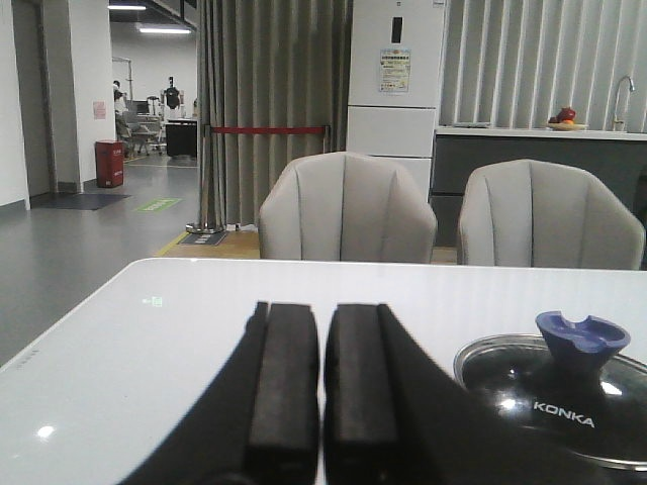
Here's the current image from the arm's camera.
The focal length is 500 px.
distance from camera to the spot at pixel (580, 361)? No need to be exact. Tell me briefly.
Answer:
Measured from the camera, the spot at pixel (580, 361) is 357 mm away.
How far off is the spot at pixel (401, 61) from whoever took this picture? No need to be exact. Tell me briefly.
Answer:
Looking through the camera, the spot at pixel (401, 61) is about 2320 mm away.
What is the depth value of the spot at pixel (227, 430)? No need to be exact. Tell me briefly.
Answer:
From the lens, the spot at pixel (227, 430) is about 74 mm away.
